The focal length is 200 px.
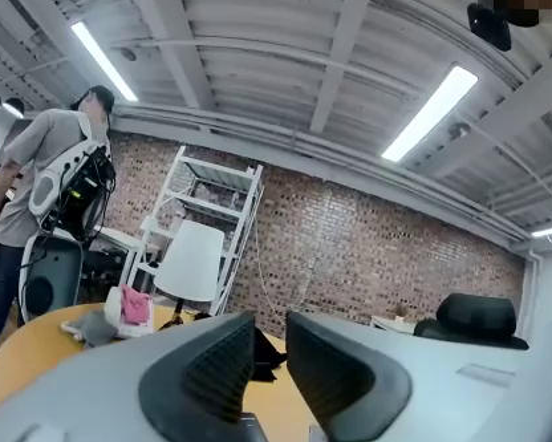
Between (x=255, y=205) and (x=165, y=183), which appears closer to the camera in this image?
(x=165, y=183)

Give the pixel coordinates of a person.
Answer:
(31,201)

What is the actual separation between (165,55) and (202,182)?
1.75 m

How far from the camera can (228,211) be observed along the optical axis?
2.06 m

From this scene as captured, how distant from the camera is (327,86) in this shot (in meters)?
1.74

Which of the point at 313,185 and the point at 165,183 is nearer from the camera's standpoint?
the point at 165,183

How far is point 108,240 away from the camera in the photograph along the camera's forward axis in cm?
206.8

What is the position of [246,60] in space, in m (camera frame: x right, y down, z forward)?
(-0.320, -1.820, 1.882)

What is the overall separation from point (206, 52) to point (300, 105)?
4.387ft

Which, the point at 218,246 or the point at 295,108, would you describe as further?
the point at 295,108

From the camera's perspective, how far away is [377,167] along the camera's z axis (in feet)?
8.31

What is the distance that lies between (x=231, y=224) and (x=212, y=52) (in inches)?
86.83

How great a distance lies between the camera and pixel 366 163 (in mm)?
2538

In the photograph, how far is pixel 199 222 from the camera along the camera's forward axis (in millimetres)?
2716

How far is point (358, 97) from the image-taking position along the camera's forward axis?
1944mm

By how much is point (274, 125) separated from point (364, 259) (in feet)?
7.24

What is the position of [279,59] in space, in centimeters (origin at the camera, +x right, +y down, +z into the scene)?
(5.1, -171.1, 176.9)

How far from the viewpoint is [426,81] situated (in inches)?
56.50
